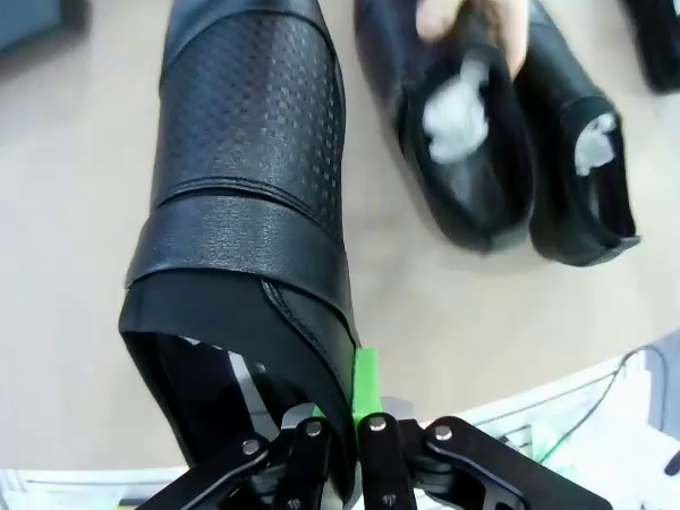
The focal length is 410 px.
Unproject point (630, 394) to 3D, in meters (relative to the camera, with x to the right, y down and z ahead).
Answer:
(0.456, 0.218, 0.506)

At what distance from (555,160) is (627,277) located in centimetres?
19.4

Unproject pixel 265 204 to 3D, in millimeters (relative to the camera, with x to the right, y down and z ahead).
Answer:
(-19, -13, 103)

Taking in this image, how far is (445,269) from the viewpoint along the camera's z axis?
34.0 centimetres

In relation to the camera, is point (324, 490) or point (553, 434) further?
point (553, 434)

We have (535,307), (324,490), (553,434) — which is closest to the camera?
(324,490)

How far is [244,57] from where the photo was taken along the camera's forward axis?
0.117 m

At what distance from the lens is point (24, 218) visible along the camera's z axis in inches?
11.64

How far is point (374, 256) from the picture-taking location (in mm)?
333

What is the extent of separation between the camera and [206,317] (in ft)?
0.289

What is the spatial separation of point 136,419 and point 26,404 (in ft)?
0.417

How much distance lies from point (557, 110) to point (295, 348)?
10.86 inches

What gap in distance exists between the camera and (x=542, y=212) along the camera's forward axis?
0.313 m

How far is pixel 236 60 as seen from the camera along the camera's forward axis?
0.381 ft

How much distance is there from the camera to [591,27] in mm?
348

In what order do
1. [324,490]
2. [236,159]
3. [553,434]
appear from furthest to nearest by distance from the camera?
[553,434] > [236,159] > [324,490]

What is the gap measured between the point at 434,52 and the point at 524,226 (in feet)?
0.430

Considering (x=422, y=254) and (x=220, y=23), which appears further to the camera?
(x=422, y=254)

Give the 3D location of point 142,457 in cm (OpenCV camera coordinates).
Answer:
(-18.2, 18.4, 31.6)

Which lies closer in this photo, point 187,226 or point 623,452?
point 187,226

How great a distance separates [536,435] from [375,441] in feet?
1.693

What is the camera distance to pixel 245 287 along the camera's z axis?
9.3cm

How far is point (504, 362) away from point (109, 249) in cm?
36.2
